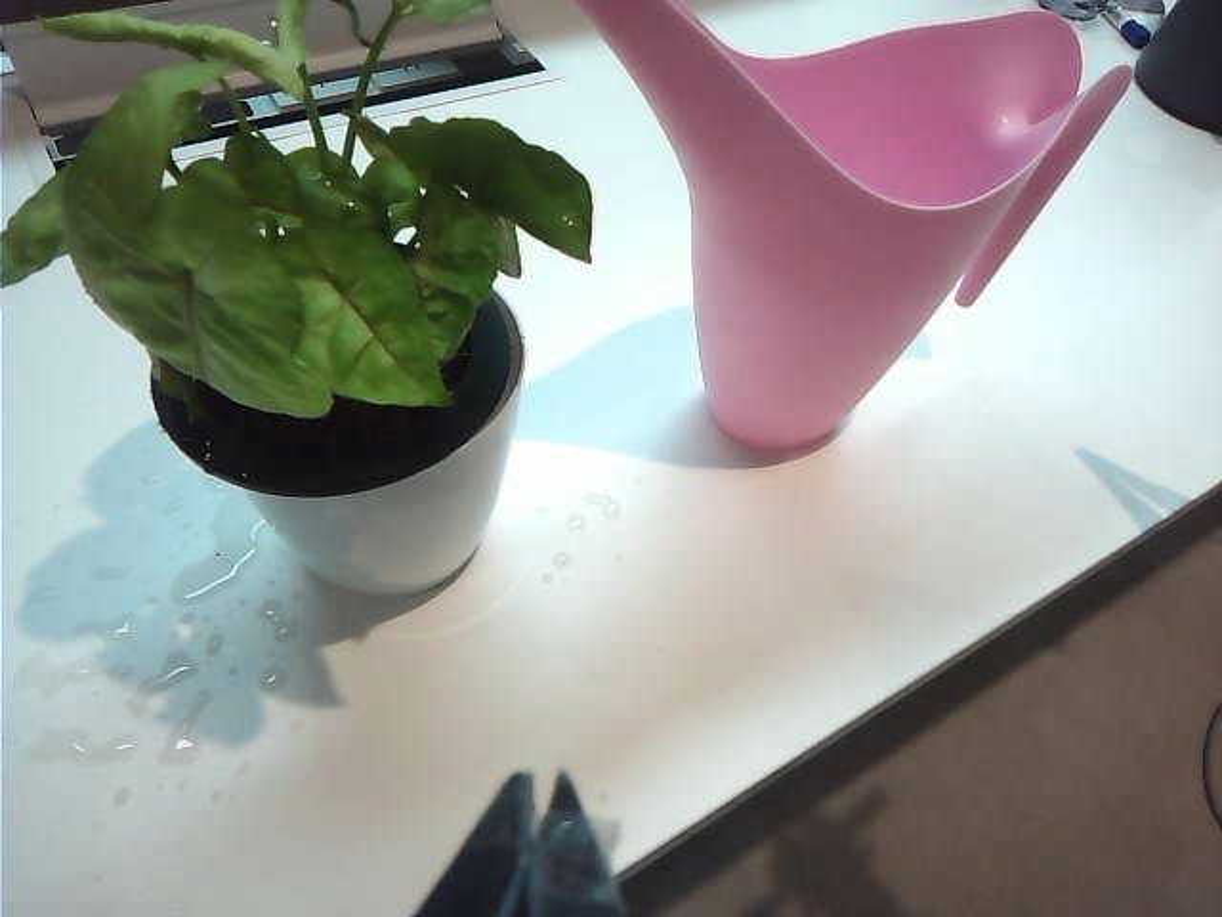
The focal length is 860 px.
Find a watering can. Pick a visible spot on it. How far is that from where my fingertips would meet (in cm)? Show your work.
Where the fingertips would meet: pixel (542, 808), depth ~ 9.5 cm
Watering can: pixel (846, 230), depth ~ 32.7 cm
Ahead = object depth - fingertip depth = 32.7 - 9.5 = 23.2 cm
Right of the fingertips ~ 9.2 cm
Down from the fingertips ~ -12.5 cm
Total distance = sqrt(ahead**2 + right**2 + down**2) = sqrt(23.2**2 + 9.2**2 + (-12.5)**2) = 27.9 cm
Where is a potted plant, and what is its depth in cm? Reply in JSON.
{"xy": [329, 335], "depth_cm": 23.9}
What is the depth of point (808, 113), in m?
0.397
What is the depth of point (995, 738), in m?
0.574
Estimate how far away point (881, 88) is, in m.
0.403
